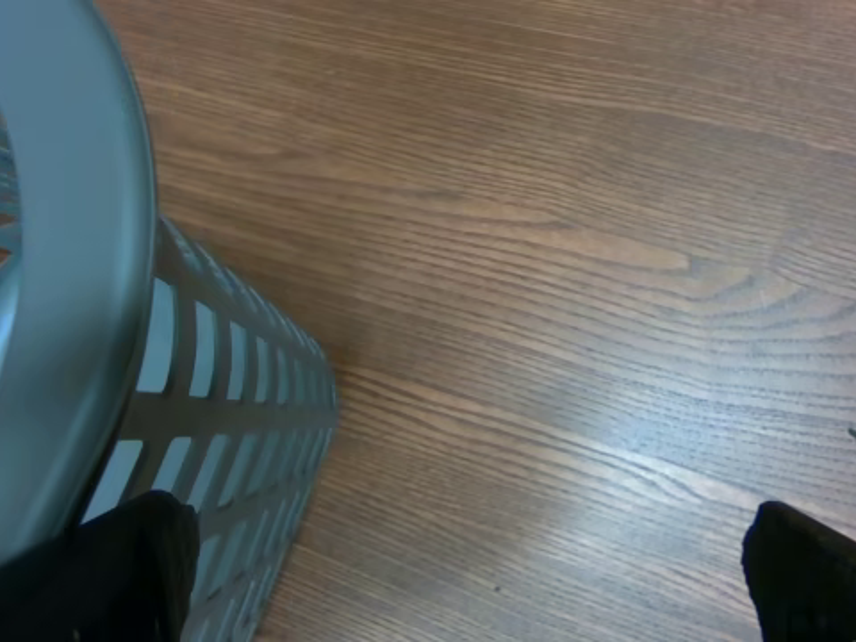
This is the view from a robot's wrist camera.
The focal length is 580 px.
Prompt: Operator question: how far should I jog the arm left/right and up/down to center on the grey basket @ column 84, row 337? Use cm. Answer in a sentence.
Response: Relative to where the gripper currently aims, the grey basket lies 5.2cm left and 3.6cm up.

